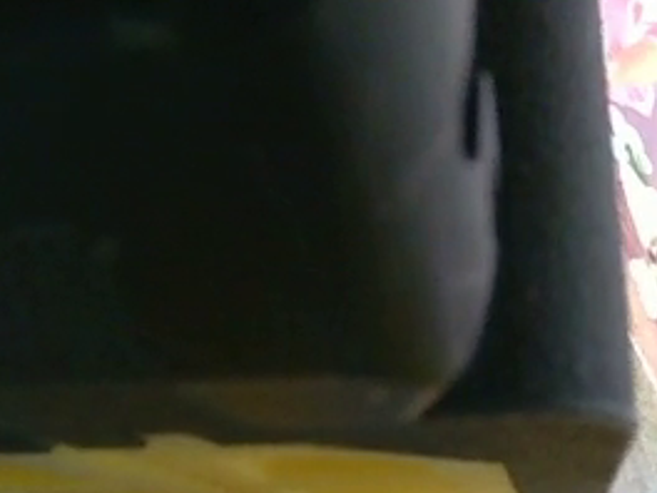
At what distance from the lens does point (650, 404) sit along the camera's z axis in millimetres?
115

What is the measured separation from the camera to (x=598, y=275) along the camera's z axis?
0.04 m

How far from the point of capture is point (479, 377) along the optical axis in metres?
0.04

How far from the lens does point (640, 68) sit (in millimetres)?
158

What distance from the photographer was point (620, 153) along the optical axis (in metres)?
0.14

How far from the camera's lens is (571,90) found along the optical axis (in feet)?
0.16
